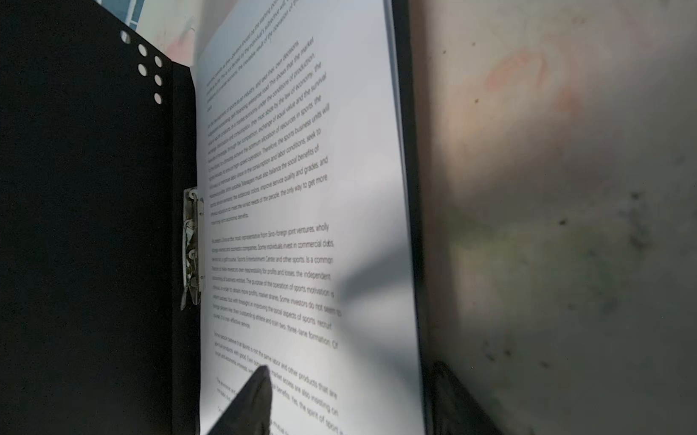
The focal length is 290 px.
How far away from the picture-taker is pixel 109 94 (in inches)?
7.73

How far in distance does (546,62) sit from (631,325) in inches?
2.50

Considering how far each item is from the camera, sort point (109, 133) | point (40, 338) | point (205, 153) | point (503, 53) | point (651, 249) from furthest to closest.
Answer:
1. point (205, 153)
2. point (109, 133)
3. point (40, 338)
4. point (503, 53)
5. point (651, 249)

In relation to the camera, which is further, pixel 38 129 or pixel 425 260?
pixel 38 129

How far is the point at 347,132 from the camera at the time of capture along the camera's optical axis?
0.371 feet

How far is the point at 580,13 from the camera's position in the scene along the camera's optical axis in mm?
72

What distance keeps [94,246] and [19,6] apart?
13.1 cm

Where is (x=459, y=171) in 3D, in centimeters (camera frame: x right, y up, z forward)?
(3.5, 1.4, 9.2)

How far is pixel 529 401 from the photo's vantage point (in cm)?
7.8

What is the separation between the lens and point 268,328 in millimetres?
158

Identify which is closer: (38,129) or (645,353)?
(645,353)

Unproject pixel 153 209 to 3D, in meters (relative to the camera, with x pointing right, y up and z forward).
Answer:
(-0.151, 0.006, 0.220)

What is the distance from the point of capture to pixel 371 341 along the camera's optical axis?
0.361 feet

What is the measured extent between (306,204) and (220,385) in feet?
0.515

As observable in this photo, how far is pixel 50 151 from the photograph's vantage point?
0.165 meters

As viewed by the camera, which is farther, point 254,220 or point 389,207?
point 254,220

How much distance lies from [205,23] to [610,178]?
29.7 cm

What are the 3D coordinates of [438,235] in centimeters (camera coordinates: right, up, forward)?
(3.0, -0.6, 9.6)

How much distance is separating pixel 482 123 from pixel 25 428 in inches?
10.01

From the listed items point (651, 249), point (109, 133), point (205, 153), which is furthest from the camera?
point (205, 153)

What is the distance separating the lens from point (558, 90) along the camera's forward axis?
0.075 m

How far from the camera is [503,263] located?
0.271 feet

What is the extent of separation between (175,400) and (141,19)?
1.736ft
